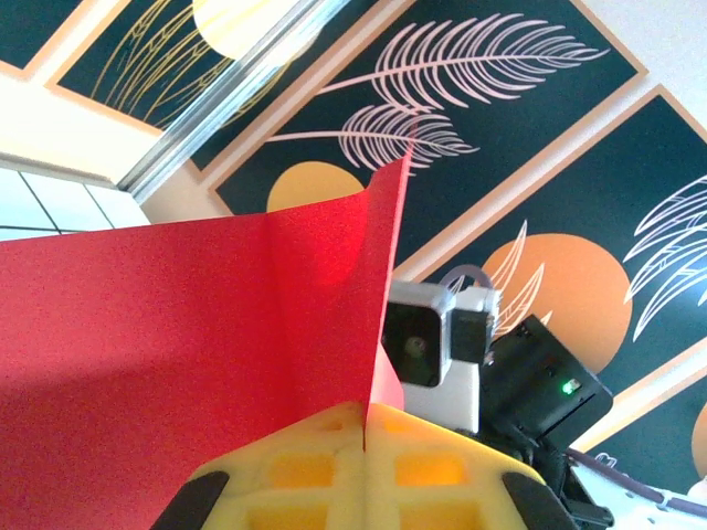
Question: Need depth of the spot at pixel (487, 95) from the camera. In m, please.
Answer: 0.672 metres

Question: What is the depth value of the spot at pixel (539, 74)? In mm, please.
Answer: 655 millimetres

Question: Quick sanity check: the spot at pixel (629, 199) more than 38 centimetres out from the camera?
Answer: Yes

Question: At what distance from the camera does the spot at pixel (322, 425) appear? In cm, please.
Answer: 8.0 centimetres

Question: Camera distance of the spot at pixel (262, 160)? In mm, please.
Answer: 751 millimetres

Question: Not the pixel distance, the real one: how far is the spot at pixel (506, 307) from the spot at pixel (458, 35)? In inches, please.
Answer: 16.9 inches

